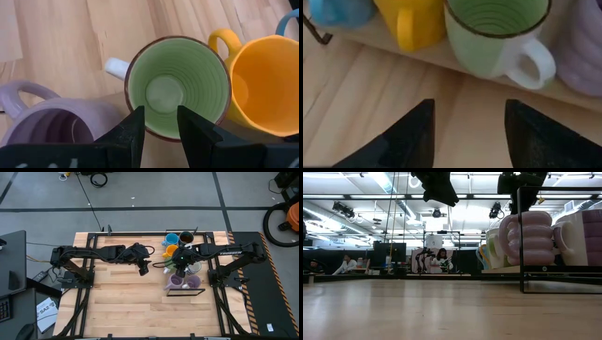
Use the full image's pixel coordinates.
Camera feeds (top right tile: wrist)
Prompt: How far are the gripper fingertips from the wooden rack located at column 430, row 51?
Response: 22.9 cm

